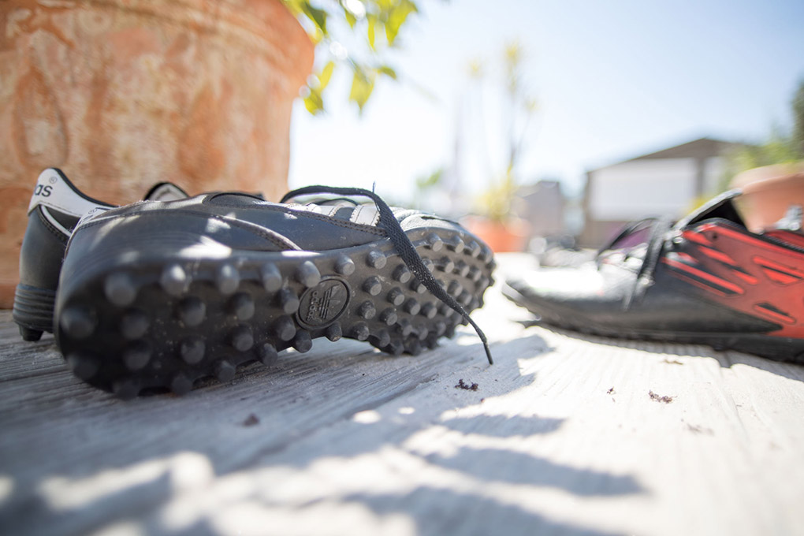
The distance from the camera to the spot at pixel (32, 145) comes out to 0.41 meters.
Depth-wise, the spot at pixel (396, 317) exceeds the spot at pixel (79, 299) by 0.06 meters.
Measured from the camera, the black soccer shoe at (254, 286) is 0.29 meters away.
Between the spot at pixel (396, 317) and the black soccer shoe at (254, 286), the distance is 0.10 meters.
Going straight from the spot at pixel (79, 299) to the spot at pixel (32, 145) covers 0.23 meters.
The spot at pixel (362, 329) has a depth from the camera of 0.32 meters.
